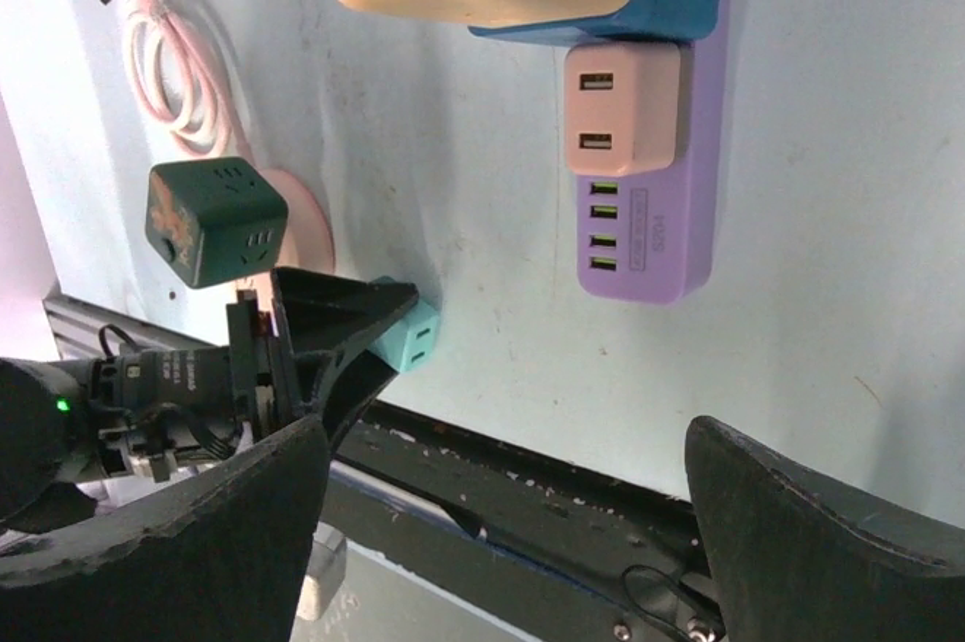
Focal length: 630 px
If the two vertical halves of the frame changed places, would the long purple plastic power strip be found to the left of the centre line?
Yes
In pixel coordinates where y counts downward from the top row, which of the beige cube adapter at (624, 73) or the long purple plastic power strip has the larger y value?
The long purple plastic power strip
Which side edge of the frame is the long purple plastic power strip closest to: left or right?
Right
